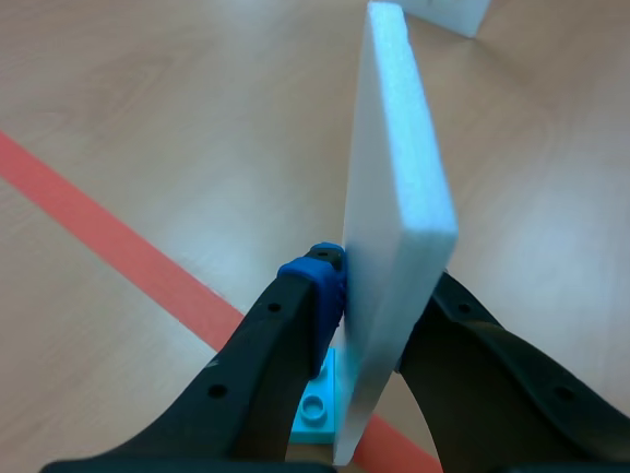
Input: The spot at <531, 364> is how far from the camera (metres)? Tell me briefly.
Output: I'd say 0.069 metres.
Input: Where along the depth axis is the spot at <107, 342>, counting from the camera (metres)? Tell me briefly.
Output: Its depth is about 0.182 metres.
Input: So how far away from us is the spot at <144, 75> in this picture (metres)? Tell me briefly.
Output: Its depth is about 0.294 metres.
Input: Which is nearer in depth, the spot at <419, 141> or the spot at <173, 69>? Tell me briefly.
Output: That would be the spot at <419, 141>.
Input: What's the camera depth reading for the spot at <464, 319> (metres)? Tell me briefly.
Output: That's 0.086 metres.
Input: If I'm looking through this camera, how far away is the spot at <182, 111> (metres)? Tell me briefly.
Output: It's about 0.274 metres away.
